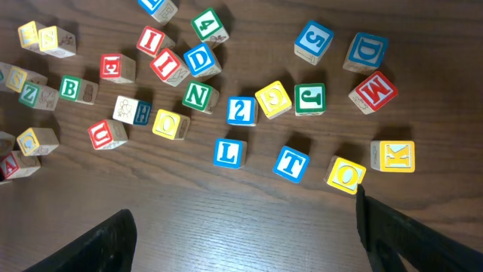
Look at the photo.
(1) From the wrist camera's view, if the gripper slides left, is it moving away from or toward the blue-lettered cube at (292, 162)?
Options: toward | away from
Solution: away from
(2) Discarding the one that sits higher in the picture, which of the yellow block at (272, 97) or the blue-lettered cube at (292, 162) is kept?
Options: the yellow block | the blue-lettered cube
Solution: the blue-lettered cube
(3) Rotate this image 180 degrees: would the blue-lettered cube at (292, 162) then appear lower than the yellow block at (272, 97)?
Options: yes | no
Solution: no
